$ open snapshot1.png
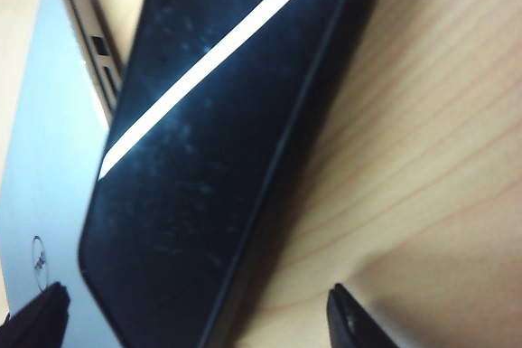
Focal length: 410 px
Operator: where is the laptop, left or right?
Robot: left
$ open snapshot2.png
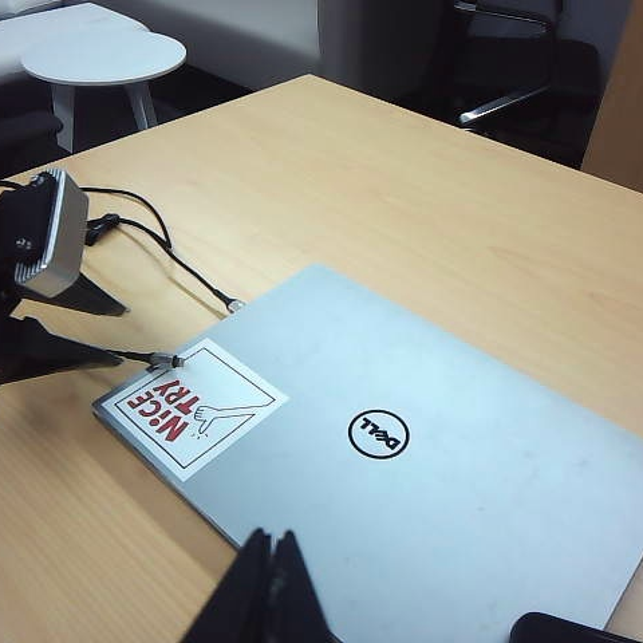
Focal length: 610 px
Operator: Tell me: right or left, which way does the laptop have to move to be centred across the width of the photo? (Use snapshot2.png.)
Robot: left
